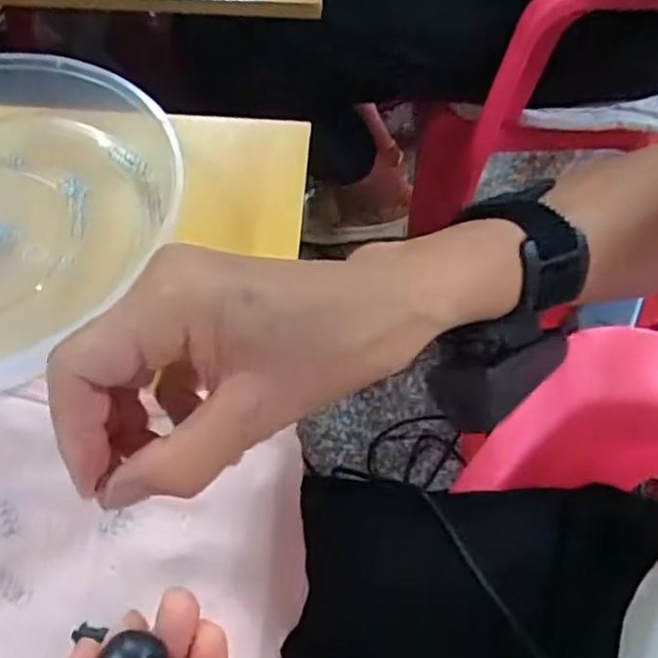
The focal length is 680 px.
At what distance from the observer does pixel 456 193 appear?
82.5 cm

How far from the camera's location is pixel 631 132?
746mm

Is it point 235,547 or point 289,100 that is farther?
point 289,100

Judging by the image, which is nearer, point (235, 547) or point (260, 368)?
point (260, 368)

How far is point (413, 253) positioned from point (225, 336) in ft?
0.28

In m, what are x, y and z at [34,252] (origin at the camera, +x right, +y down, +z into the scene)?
(-0.162, -0.042, 0.355)

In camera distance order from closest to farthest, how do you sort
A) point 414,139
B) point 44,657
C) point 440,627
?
point 44,657 → point 440,627 → point 414,139

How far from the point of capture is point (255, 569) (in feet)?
0.93

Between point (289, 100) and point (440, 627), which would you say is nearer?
point (440, 627)

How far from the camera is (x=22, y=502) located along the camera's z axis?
288 mm

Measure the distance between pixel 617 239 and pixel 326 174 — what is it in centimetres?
63.0

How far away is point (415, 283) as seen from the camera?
24.6 cm

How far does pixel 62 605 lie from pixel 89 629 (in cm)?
1.8

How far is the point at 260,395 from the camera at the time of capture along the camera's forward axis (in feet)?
0.71

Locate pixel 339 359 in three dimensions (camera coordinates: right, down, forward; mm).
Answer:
(3, 10, 223)

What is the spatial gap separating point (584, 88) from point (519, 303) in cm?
50.8

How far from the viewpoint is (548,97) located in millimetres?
700

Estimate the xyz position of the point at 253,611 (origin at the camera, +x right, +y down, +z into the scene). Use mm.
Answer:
(-32, 116, 278)

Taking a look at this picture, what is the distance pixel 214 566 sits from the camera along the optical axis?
281 millimetres

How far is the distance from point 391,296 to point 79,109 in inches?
10.98

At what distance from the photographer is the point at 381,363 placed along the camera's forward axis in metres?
0.23

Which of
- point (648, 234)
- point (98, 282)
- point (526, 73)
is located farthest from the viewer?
point (526, 73)
